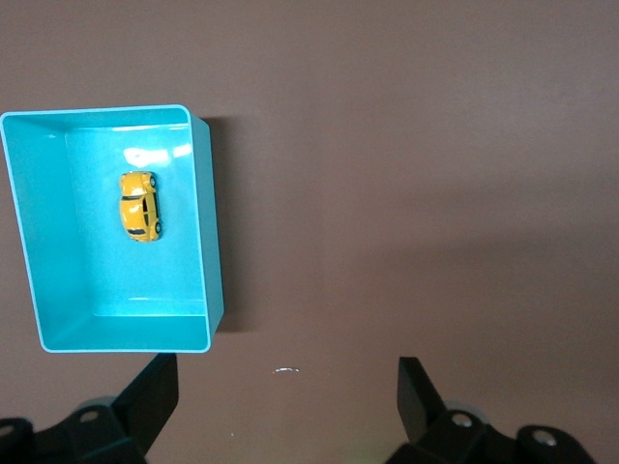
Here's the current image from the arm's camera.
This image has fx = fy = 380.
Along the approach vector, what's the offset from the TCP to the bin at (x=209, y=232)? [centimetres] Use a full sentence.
The gripper's remaining advance to be level with the bin at (x=209, y=232) is 36.9 cm.
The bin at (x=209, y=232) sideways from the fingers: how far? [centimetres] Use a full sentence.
The left-right offset of the bin at (x=209, y=232) with respect to the end effector is 13.6 cm to the left.
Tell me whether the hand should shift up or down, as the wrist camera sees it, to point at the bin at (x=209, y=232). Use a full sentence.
For the fingers to point right at the bin at (x=209, y=232), the wrist-cam view says move up.
